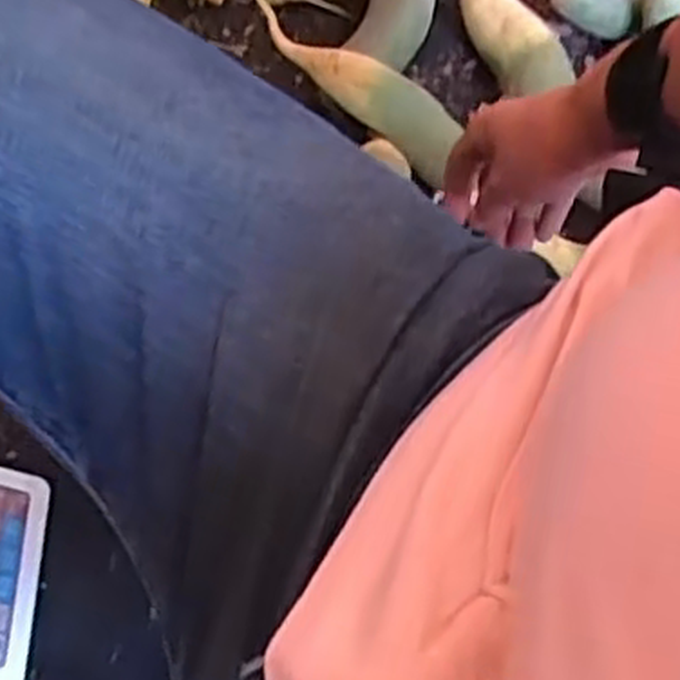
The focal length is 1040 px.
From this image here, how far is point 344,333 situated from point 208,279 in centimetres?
5.2

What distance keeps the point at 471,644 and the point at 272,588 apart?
0.12 meters

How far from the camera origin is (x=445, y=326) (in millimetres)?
366

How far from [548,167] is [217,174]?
0.718 feet

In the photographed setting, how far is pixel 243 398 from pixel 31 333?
0.08 meters

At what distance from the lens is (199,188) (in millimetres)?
368

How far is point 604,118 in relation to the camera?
50.0 cm

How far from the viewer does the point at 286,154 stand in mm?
384

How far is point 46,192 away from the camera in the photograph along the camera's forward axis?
363 millimetres

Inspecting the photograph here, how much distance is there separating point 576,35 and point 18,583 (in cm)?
61.7

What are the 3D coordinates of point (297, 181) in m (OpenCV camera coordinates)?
(-0.016, -0.058, 0.378)

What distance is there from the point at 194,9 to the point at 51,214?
59.5 centimetres

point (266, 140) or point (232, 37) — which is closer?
point (266, 140)

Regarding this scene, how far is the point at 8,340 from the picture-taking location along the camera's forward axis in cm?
38.0

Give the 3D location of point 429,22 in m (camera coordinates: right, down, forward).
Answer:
(0.074, -0.263, 0.855)

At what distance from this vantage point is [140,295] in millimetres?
365

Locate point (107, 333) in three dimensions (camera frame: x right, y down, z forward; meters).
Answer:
(-0.083, -0.002, 0.368)

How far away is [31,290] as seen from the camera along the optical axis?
369mm

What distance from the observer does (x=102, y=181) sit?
1.193ft
